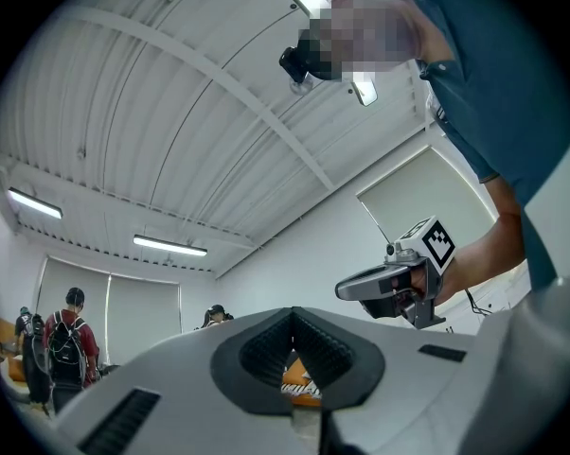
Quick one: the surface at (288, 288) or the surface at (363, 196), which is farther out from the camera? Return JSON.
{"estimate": "surface at (288, 288)"}

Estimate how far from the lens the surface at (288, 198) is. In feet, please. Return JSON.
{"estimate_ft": 8}

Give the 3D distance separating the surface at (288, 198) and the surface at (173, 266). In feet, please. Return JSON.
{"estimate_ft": 10}

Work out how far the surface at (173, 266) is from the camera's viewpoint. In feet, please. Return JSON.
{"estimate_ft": 10}

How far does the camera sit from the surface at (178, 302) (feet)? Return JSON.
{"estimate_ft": 9}

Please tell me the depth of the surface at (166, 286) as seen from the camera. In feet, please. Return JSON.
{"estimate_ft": 9}

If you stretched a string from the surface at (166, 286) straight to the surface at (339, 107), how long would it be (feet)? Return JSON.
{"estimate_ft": 16}

